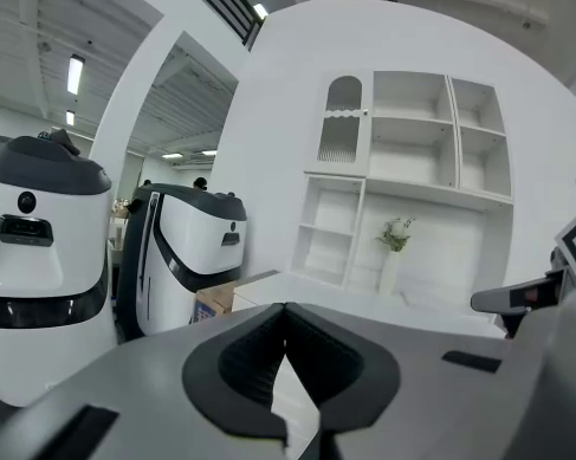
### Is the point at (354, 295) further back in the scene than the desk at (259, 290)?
Yes.

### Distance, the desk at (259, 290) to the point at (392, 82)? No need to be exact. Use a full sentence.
As the crow flies, the desk at (259, 290) to the point at (392, 82) is 125 cm.

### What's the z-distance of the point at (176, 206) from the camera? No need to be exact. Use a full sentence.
The photo places the point at (176, 206) at a depth of 75 cm.

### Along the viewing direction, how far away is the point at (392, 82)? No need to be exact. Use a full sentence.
Judging by eye, the point at (392, 82) is 75 cm from the camera.

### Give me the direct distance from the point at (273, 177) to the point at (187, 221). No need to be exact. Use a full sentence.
The distance of the point at (273, 177) from the point at (187, 221) is about 68 cm.

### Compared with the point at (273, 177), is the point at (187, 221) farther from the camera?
No.

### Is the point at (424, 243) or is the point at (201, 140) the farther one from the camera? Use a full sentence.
Measured from the camera, the farther of the point at (424, 243) and the point at (201, 140) is the point at (201, 140).

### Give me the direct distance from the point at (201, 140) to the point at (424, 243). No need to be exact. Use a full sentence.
The distance of the point at (201, 140) from the point at (424, 243) is about 452 cm.

